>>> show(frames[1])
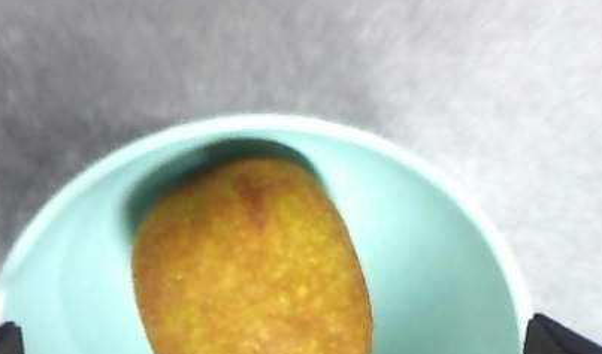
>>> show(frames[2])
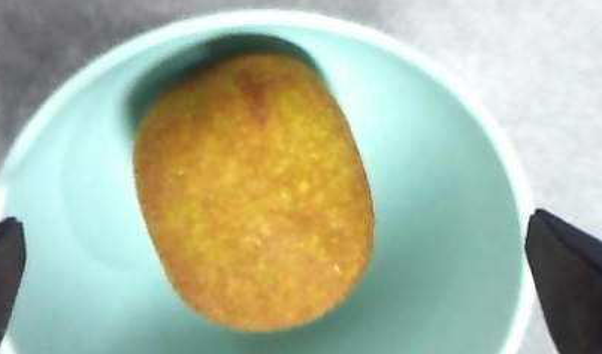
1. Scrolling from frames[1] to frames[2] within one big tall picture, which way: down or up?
down
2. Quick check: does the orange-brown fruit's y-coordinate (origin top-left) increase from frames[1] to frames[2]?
no
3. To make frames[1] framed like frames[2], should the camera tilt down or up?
down
